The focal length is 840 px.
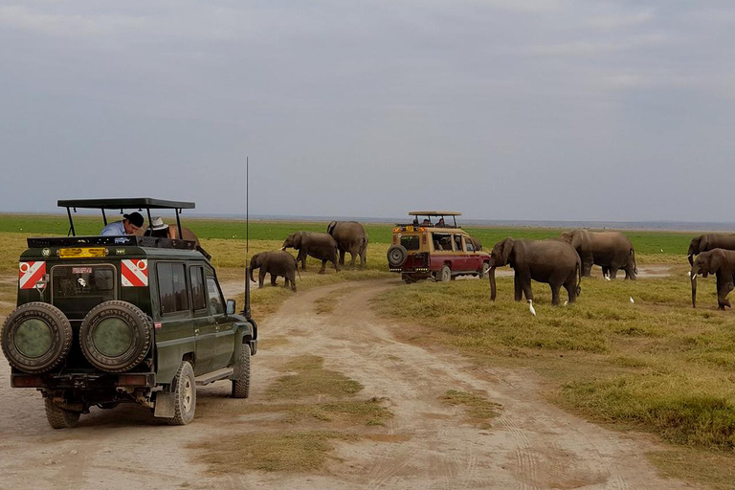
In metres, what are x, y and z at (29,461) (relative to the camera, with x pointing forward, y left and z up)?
(8.76, 3.51, -2.25)

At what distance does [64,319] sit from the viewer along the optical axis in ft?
31.4

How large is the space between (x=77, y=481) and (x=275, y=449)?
6.83ft

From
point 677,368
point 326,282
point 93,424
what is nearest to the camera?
point 93,424

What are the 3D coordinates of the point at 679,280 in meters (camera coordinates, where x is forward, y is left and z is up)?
(35.72, -13.19, -1.52)

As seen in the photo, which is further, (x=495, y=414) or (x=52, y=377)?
(x=495, y=414)

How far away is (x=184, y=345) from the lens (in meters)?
10.6

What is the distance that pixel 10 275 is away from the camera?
1340 inches

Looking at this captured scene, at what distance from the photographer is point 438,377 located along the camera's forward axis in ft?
48.7

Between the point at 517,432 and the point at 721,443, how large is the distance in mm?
2389

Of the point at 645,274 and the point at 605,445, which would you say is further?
the point at 645,274

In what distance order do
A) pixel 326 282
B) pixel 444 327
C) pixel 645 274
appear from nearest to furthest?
pixel 444 327 < pixel 326 282 < pixel 645 274

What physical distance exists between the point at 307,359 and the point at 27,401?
5859 mm

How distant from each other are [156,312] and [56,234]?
72522 millimetres

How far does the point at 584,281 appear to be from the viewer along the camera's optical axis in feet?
103

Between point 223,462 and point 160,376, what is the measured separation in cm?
159

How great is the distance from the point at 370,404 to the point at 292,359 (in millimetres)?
5051

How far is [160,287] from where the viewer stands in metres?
10.1

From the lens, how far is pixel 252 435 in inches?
397

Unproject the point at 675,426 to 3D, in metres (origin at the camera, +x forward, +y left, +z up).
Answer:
(10.68, -3.90, -2.30)

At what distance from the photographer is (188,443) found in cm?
960

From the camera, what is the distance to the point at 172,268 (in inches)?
418

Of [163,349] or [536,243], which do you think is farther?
[536,243]
